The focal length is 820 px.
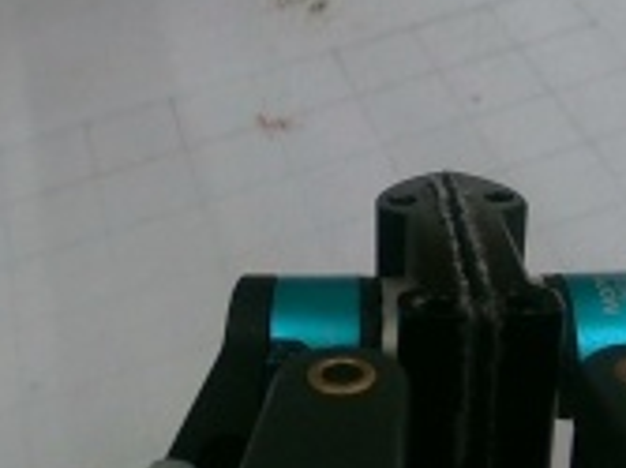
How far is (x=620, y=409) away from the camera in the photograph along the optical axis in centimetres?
5.9

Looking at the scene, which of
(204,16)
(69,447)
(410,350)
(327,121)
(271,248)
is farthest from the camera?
(204,16)

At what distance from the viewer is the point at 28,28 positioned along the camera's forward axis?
10.16 inches

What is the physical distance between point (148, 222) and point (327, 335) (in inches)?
5.31

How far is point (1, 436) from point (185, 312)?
0.045m

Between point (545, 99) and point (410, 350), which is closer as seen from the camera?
point (410, 350)

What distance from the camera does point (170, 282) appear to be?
189mm

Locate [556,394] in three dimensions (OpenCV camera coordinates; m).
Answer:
(0.022, 0.014, 0.072)

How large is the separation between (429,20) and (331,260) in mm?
89

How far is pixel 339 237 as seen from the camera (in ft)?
0.626

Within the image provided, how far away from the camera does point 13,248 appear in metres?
0.202

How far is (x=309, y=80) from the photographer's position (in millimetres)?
226

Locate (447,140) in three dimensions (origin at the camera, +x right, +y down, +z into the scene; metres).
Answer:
(0.035, -0.024, 0.205)

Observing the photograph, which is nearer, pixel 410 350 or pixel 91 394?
pixel 410 350

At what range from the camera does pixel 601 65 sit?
0.215m

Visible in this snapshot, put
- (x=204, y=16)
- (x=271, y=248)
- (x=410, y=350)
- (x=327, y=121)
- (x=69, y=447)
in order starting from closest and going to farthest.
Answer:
(x=410, y=350) < (x=69, y=447) < (x=271, y=248) < (x=327, y=121) < (x=204, y=16)

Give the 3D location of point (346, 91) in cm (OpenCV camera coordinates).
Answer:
(1.0, -3.9, 22.1)

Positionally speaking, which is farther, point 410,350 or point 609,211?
point 609,211

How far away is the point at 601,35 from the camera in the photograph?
0.222m

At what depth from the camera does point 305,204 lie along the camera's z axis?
0.652ft

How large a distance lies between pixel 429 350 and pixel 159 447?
10.7 centimetres

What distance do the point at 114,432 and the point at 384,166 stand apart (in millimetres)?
88

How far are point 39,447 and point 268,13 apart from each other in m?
0.142
